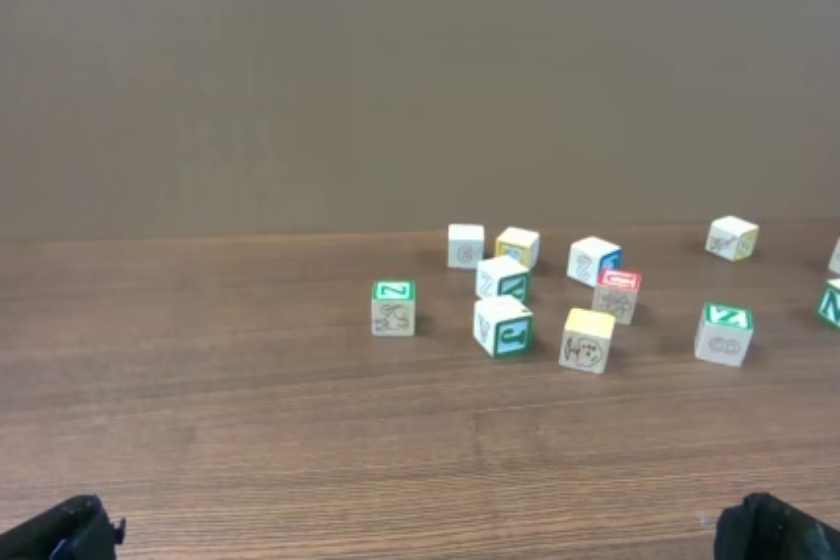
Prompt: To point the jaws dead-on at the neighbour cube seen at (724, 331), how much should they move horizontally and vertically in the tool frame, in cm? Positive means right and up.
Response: [20.2, -13.2]

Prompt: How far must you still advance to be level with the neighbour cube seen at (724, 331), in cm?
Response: 30.7

